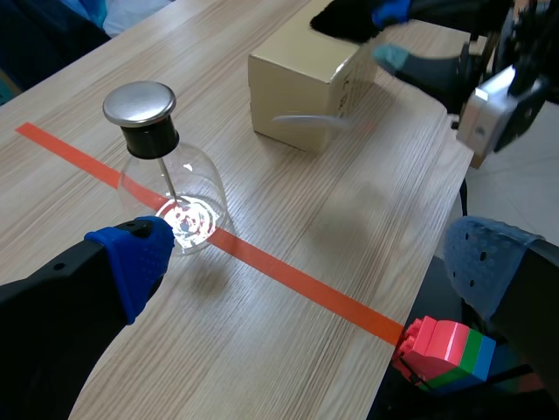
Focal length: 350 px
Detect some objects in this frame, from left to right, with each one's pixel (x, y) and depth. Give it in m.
1. clear glass bottle: [162, 176], 0.280 m
2. beige cardboard box: [299, 69], 0.344 m
3. colorful toy building block: [443, 356], 0.247 m

